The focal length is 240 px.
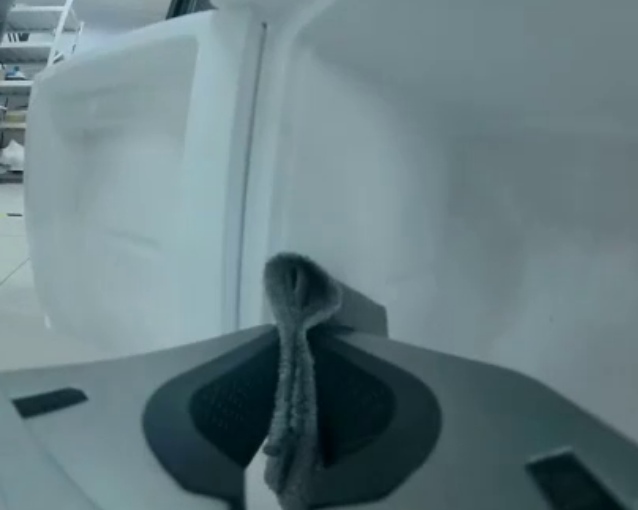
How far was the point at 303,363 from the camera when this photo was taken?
0.096 metres

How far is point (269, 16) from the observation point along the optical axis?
0.289 feet

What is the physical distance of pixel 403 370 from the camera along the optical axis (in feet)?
0.235

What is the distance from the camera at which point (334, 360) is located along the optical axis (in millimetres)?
87

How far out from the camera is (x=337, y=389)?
0.086 m

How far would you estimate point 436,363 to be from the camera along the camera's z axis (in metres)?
0.071

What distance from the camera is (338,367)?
8.5cm

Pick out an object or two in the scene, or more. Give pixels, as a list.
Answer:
- folded grey cloth [297, 398]
- cabinet [502, 155]

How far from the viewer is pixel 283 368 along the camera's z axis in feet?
0.315
